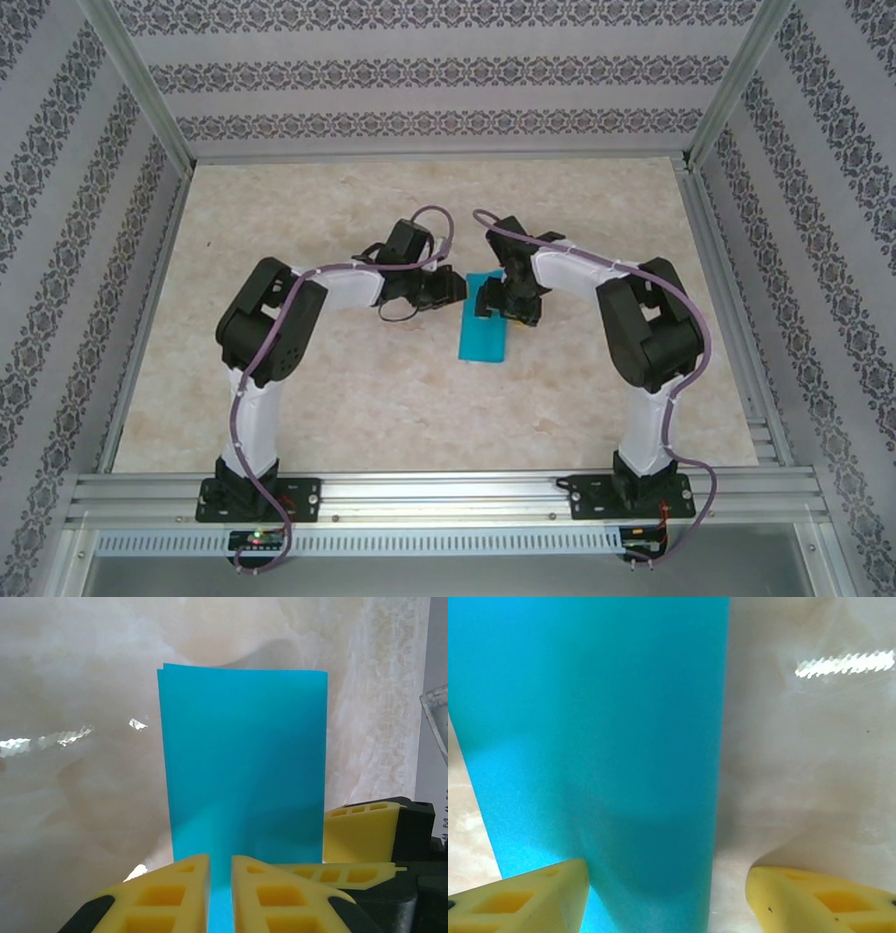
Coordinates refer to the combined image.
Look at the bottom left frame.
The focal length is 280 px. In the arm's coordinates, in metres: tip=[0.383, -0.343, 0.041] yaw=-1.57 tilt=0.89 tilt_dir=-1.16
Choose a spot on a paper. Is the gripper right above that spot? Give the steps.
Paper: pixel (241, 771)
Where the gripper would land: (181, 849)
Offset right in the image ≈ 0.026 m
Offset up in the image ≈ 0.029 m
Image right, in the arm's axes = (cos(yaw), sin(yaw)) = (cos(-1.57), sin(-1.57)) = (0.001, -1.000)
Image up, in the arm's axes = (-sin(yaw), cos(yaw)) = (1.000, 0.001)
Move = offset right · image right + offset up · image up = 0.026 · (0.001, -1.000) + 0.029 · (1.000, 0.001) = (0.029, -0.026) m
Goal = tip + move = (0.383, -0.343) + (0.029, -0.026) = (0.412, -0.369) m
Length of the move = √(0.029² + (-0.026)²) = 0.039 m
Lined up (within 0.02 m)? 0.039 ≥ 0.02, so no
